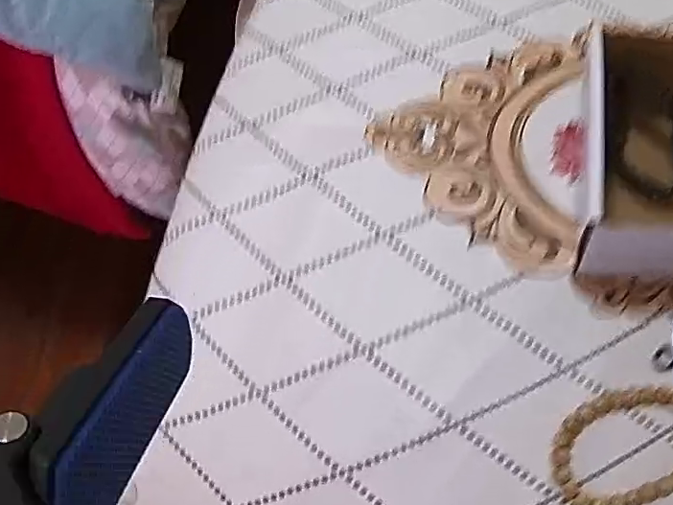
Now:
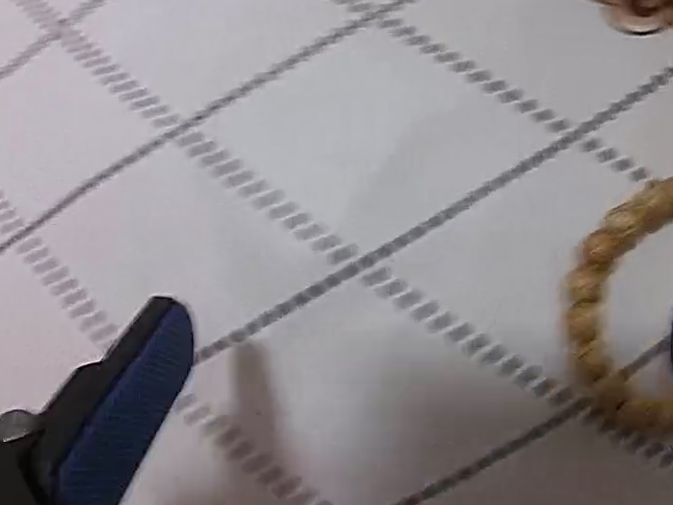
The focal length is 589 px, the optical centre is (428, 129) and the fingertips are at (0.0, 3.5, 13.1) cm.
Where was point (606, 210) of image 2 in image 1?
[577, 406]
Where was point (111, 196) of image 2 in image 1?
[321, 380]
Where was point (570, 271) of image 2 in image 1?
[556, 433]
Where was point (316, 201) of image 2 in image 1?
[435, 392]
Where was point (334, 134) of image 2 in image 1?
[446, 360]
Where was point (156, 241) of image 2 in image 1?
[345, 406]
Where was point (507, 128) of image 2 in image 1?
[533, 363]
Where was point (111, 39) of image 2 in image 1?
[319, 293]
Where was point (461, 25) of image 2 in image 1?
[515, 308]
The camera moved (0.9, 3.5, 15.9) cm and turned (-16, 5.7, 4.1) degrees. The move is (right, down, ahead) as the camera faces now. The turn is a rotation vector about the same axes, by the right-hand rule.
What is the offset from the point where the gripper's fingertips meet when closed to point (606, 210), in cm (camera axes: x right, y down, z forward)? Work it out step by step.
In image 1: (577, 406)
Lens distortion: too large to triangulate
Depth by eye ~ 14.1 cm
Right of the camera ~ 4.4 cm
Down from the camera ~ 2.0 cm
From the fingertips = (right, down, depth) - fingertips = (4.4, 2.0, 14.1) - (0.0, 3.5, 13.1) = (4.4, -1.5, 1.0) cm
Would the fingertips close on that exact spot? maybe
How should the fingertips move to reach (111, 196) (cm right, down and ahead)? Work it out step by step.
In image 1: (321, 380)
Lens distortion: too large to triangulate
Depth by eye ~ 14.7 cm
Right of the camera ~ -8.9 cm
Down from the camera ~ 1.9 cm
From the fingertips = (right, down, depth) - fingertips = (-8.9, 1.9, 14.7) - (0.0, 3.5, 13.1) = (-8.9, -1.6, 1.6) cm
Would the fingertips close on that exact spot? no
